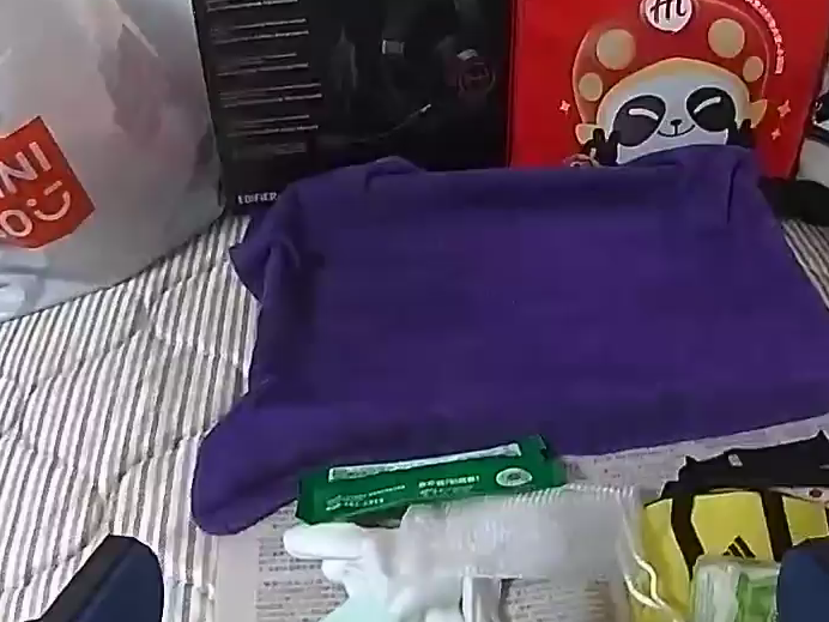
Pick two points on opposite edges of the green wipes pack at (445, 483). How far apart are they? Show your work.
Physical size ≈ 13.2 cm
Edges: (295, 506), (563, 466)
Apparent size = √((563 − 295)² + (506 − 466)²) = 271 px
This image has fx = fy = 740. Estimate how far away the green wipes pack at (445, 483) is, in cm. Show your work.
Depth = focal length × physical size ÷ apparent size = 740 × 13.2 ÷ 271 = 36.0 cm
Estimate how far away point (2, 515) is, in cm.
34.4
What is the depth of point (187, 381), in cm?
41.8
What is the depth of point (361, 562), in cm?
29.2
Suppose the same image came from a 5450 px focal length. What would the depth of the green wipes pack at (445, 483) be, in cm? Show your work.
Depth = focal length × physical size ÷ apparent size = 5450 × 13.2 ÷ 271 = 265.5 cm
